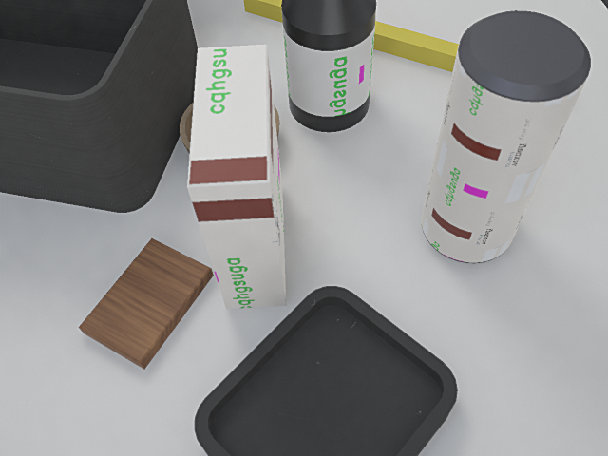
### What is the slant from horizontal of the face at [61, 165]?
about 90 degrees

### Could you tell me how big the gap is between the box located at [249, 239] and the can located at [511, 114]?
about 0.080 metres

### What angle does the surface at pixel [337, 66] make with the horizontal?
about 90 degrees

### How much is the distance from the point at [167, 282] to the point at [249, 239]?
about 0.080 metres

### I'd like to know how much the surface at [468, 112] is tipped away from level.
about 90 degrees

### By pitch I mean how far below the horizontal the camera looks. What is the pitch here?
about 57 degrees

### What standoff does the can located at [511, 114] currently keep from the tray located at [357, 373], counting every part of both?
about 0.057 metres

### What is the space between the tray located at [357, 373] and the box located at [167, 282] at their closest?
about 0.041 metres

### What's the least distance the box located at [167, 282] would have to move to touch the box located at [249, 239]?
about 0.008 metres

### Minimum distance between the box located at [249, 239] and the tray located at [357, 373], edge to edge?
about 0.010 metres

